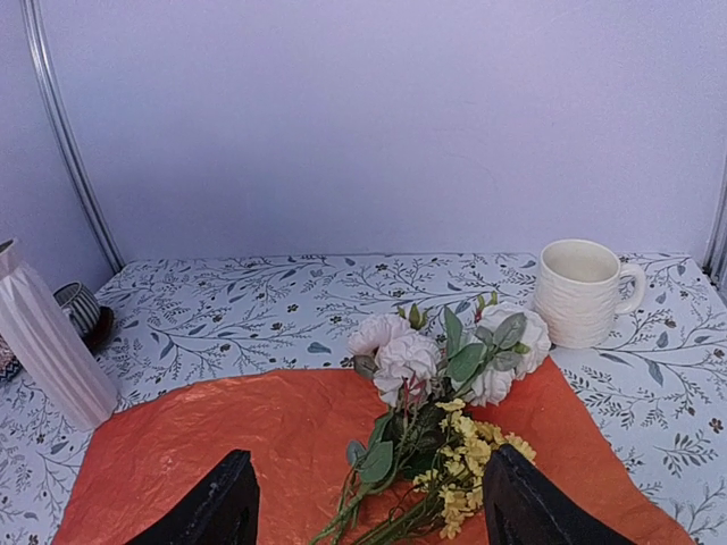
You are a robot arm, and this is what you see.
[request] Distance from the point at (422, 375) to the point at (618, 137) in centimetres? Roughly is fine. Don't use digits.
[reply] forty centimetres
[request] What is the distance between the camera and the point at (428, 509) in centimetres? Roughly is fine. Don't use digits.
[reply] twenty-three centimetres
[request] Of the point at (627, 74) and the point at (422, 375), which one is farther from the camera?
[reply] the point at (627, 74)
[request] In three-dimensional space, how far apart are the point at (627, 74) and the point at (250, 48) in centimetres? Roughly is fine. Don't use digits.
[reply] fifty-one centimetres
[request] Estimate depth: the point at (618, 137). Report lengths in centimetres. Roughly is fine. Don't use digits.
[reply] forty-one centimetres
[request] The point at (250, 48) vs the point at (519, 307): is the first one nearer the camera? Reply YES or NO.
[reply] NO
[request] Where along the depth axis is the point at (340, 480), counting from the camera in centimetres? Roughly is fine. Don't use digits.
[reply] thirty centimetres
